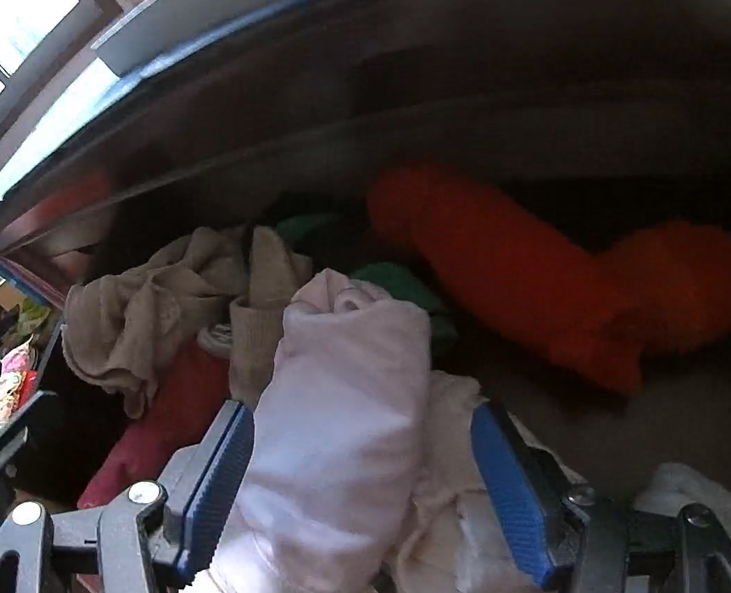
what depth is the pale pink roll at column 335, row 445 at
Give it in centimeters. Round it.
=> 13
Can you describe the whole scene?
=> Pieces of soft fabric, in pale pink, tan, cream, green and red, lie in a dark drawer-like space. Two gripper fingers with blue pads come in from the bottom, on either side of a pale pink bundle. Bright light shows at the top left, while the back of the space is in shadow.
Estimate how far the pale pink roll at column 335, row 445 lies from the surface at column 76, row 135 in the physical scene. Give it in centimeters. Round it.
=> 21
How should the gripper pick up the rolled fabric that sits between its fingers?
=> Squeeze its sides gently, then lift.
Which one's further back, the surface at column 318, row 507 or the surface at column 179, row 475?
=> surface at column 318, row 507
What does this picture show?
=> A gripper with two blue-padded fingers reaches into a dark space holding rolled and bunched pieces of cloth in several colours.
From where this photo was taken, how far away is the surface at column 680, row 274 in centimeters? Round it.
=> 14
